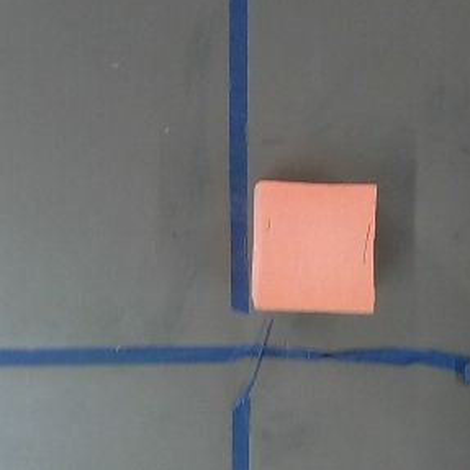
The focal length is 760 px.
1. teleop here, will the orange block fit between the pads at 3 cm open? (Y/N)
N
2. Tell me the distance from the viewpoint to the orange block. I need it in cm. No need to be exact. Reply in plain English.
From where the picture was taken, the orange block is about 37 cm away.
